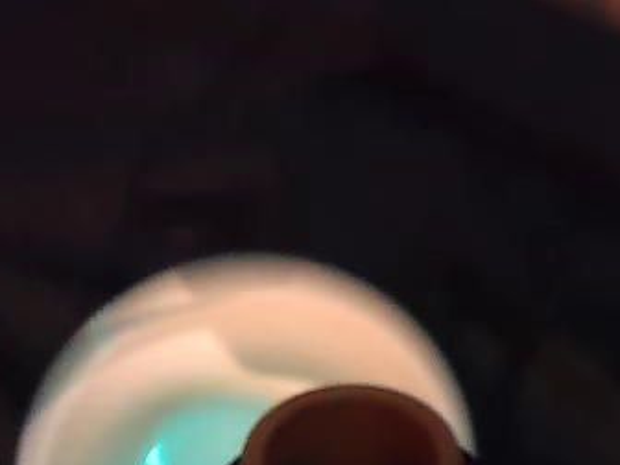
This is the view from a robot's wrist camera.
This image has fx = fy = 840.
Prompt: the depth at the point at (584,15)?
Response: 31.0 cm.

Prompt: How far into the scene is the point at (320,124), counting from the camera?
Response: 27.6 cm.

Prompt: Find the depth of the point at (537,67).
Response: 29.6 cm.

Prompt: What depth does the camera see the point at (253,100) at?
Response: 27.8 cm.

